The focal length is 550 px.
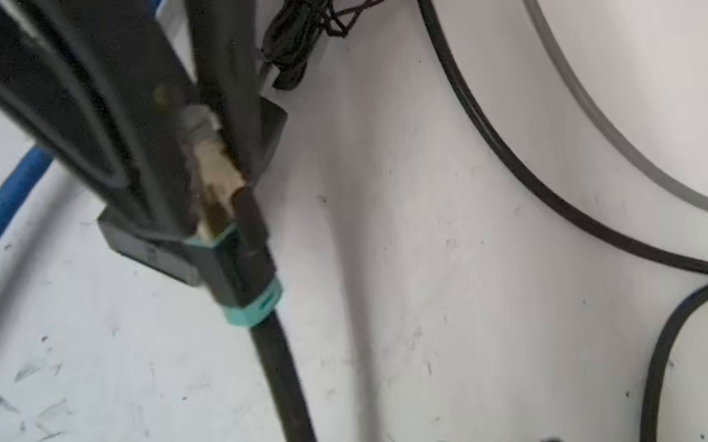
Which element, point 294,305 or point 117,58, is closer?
point 117,58

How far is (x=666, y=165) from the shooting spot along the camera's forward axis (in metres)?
0.25

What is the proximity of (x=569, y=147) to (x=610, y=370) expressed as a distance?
0.09m

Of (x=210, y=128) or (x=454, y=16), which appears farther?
(x=454, y=16)

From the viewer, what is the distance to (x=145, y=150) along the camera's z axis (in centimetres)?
9.6

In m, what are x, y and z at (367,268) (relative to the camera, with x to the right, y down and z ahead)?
(0.007, 0.015, 0.204)

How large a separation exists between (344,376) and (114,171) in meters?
0.11

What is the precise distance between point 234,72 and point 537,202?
15.7 cm

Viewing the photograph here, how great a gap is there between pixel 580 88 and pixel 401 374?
146mm

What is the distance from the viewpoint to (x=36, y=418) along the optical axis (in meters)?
0.18

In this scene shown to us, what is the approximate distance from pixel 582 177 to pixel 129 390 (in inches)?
7.10

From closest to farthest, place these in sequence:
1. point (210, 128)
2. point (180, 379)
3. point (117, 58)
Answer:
point (117, 58) → point (210, 128) → point (180, 379)

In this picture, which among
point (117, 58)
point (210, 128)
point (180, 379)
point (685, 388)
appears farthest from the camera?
point (685, 388)

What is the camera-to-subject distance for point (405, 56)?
0.23 metres

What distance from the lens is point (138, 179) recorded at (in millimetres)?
107

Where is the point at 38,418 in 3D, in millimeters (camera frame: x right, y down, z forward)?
(-77, 46, 176)

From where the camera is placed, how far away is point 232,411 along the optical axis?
0.18m

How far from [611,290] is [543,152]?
0.209 feet

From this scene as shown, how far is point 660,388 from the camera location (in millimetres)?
217

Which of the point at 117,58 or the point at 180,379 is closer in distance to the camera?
the point at 117,58

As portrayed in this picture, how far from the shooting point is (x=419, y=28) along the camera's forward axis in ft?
0.76

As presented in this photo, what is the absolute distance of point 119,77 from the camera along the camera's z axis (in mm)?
87

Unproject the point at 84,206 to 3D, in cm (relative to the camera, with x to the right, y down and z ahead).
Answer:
(-7.5, -0.6, 19.0)
